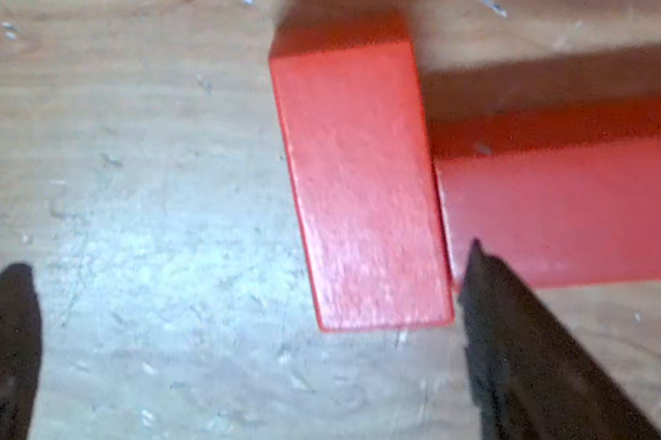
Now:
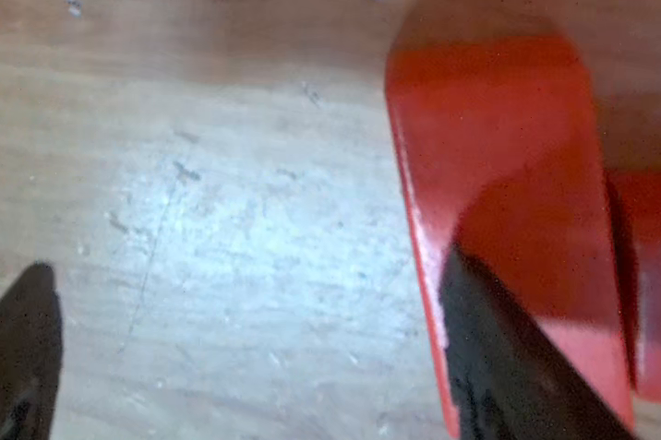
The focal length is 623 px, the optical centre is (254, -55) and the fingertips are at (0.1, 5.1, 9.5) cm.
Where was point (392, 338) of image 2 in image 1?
[284, 279]
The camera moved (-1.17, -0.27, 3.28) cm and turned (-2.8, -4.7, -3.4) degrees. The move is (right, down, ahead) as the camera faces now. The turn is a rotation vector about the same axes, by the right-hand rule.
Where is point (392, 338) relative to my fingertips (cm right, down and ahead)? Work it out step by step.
In image 1: (284, 279)
Lens distortion: small
Without the rotation = (284, 279) rotated by (2.8, 4.7, 3.4) degrees = (315, 245)
Disparity in y = 245 - 338 = -93 px
Pixels from centre = 245 - (-55) = 300 px
Depth = (focal length × move down - pixels from centre × move ahead) / disparity = (623 × (-0.27) - 300 × 3.28) / (-93) = (-168.21 - 984) / (-93) = -1152.21 / (-93) = 12.4 cm
Right of the camera ≈ 2.8 cm
Down from the camera ≈ 7.3 cm
Offset = (right, down, depth) - fingertips = (2.8, 7.3, 12.4) - (0.1, 5.1, 9.5) = (2.7, 2.2, 2.9) cm
Between the fingers? no
